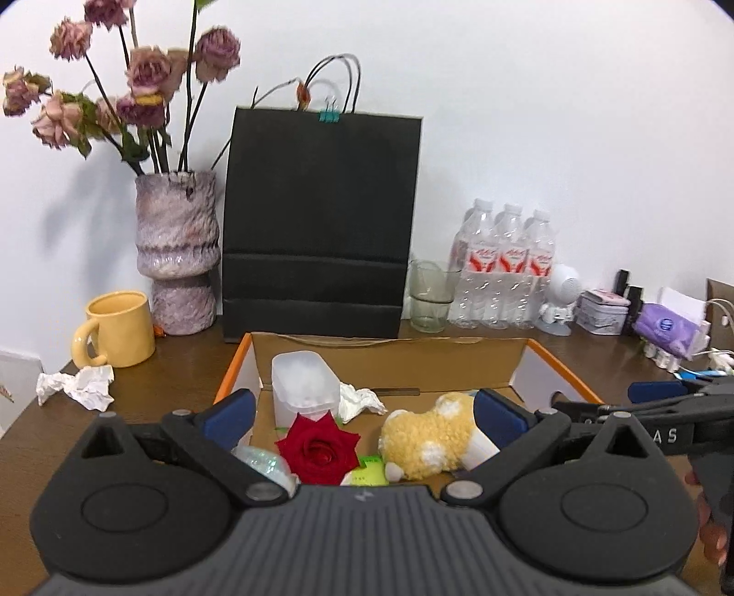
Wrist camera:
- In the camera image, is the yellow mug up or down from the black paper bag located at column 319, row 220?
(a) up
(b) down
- b
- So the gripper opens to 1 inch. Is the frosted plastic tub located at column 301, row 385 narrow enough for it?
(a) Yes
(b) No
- b
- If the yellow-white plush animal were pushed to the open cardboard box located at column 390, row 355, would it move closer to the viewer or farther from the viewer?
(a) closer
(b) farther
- b
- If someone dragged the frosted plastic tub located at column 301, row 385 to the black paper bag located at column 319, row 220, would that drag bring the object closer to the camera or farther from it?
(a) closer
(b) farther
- b
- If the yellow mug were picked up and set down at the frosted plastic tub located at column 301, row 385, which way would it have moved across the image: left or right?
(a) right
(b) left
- a
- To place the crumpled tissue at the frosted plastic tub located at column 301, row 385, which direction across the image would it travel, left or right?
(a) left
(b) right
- b
